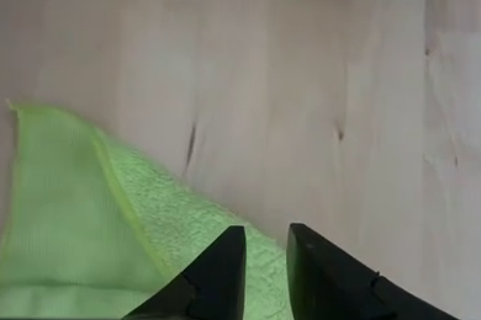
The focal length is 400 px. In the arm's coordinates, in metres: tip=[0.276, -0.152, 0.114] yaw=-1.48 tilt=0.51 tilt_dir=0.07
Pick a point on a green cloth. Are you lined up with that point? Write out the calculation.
Green cloth: pixel (110, 227)
Spot straight below the gripper: (246, 244)
Gap right in the picture ≈ -0.077 m
Gap up in the picture ≈ 0.010 m
Picture right, in the arm's axes = (cos(yaw), sin(yaw)) = (cos(-1.48), sin(-1.48)) = (0.091, -0.996)
Picture up, in the arm's axes = (-sin(yaw), cos(yaw)) = (0.996, 0.091)
Move = gap right × picture right + gap up × picture up = -0.077 × (0.091, -0.996) + 0.010 × (0.996, 0.091) = (0.003, 0.078) m
Goal = tip + move = (0.276, -0.152) + (0.003, 0.078) = (0.279, -0.074) m
Length of the move = √(0.003² + 0.078²) = 0.078 m
Lined up (within 0.02 m)? 0.078 ≥ 0.02, so no
